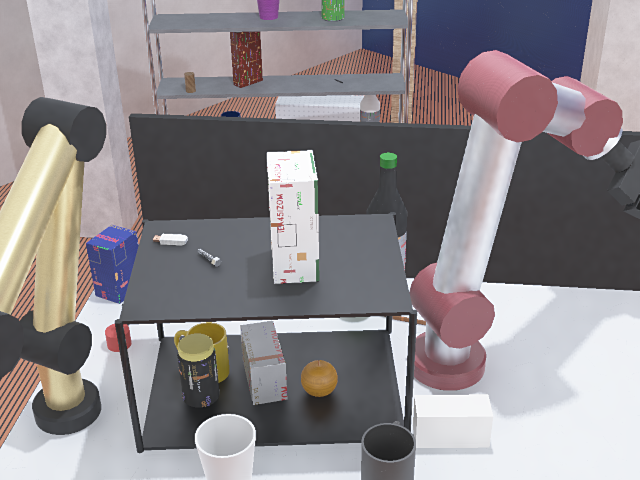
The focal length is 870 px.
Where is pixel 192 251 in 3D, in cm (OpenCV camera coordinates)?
(-20.3, 1.8, 138.5)

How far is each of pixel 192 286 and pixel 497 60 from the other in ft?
1.834

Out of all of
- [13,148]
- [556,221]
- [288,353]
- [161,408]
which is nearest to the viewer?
[161,408]

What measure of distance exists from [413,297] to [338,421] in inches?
9.54

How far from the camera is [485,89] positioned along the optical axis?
1249 mm

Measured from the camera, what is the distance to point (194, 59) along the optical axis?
169.01 inches

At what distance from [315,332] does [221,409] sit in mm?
254

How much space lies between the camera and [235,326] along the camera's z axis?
1.633 meters

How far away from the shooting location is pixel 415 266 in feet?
6.717

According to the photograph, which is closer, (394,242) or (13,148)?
(394,242)

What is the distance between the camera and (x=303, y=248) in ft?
4.184

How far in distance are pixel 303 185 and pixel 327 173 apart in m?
0.729

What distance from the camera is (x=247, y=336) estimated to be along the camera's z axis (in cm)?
146.9

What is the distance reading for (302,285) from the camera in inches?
51.20

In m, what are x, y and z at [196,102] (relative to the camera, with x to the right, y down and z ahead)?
(-0.624, -0.695, 4.403)

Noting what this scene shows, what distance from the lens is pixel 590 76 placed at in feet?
13.125

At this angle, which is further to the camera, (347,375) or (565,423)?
(347,375)

